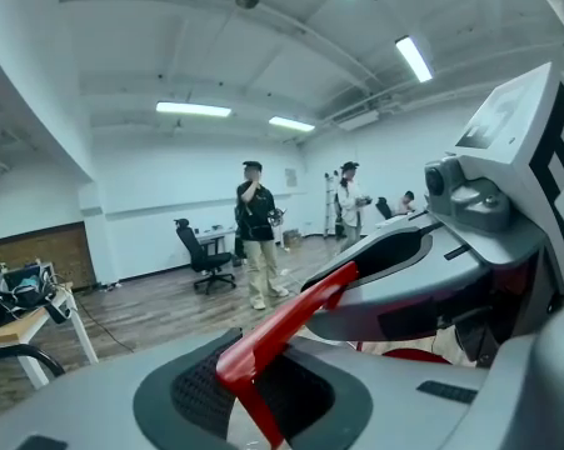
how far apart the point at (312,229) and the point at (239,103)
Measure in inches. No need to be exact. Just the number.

174

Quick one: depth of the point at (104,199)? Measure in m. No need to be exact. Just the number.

2.80

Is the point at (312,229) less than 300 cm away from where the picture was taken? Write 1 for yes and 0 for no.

0

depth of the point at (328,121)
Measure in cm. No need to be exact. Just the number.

456

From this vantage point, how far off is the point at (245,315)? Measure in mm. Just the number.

1851

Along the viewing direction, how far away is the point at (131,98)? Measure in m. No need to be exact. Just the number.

2.30

